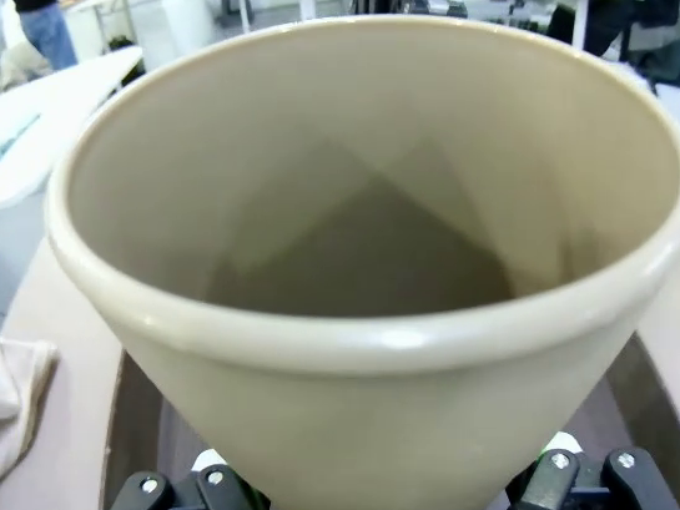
Q: Is the spot at pixel 300,354 set back farther from the camera than the spot at pixel 362,36?
A: No
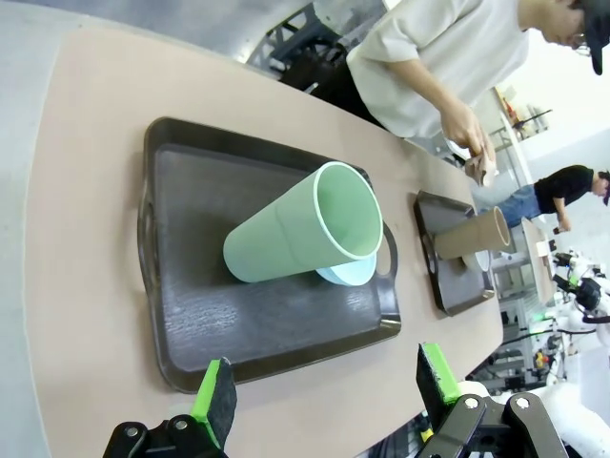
Q: Is the spot at pixel 51,92 set back farther from the camera than the spot at pixel 457,65?
A: No
